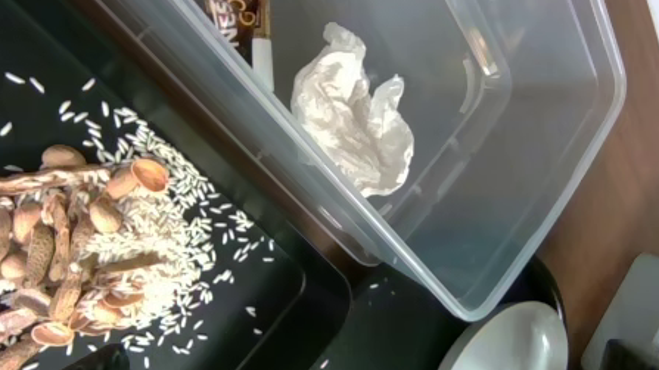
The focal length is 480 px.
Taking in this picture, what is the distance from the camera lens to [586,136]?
0.280 m

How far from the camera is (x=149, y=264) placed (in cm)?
24.7

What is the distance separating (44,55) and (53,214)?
7.0 centimetres

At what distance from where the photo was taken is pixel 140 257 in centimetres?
24.5

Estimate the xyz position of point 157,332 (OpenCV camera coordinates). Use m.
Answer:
(-0.093, 0.080, 0.266)

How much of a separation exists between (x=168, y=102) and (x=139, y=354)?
135 millimetres

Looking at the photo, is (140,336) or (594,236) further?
(594,236)

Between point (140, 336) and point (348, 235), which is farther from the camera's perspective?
point (348, 235)

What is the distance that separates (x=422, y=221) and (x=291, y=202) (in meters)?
0.102

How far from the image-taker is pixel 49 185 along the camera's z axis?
8.78 inches

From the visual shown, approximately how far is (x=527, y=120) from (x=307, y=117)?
0.559ft

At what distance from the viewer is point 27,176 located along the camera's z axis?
0.220 meters

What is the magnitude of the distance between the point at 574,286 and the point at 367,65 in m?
0.361

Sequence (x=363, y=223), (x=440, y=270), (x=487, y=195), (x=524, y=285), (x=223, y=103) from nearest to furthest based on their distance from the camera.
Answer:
(x=363, y=223), (x=223, y=103), (x=440, y=270), (x=487, y=195), (x=524, y=285)

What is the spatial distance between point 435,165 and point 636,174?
0.328 metres

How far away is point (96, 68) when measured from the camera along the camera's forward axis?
0.230 metres

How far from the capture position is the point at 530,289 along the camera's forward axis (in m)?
0.439

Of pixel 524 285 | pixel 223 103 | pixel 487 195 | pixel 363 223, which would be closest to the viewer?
pixel 363 223

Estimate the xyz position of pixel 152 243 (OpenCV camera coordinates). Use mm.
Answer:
(-89, 30, 249)

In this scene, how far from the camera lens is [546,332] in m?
0.450

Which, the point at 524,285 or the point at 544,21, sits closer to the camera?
the point at 544,21

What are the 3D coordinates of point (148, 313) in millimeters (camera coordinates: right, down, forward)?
(-95, 68, 259)

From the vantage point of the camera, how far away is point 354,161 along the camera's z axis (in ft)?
0.824
